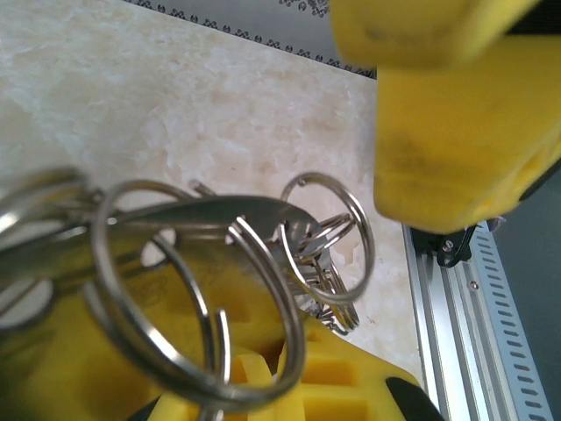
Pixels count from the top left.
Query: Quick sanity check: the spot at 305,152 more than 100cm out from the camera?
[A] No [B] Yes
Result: A
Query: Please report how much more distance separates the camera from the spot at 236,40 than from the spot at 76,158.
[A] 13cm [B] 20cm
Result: B
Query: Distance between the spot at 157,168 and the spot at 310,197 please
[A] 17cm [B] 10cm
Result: A
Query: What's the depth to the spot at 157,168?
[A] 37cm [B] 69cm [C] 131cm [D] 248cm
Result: A
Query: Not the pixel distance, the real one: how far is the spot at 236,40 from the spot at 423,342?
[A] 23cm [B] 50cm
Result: B
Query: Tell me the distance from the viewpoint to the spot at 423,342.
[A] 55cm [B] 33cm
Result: B
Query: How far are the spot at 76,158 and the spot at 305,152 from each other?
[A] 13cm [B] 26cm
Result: B
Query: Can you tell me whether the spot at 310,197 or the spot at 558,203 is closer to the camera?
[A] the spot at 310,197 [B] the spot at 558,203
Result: A
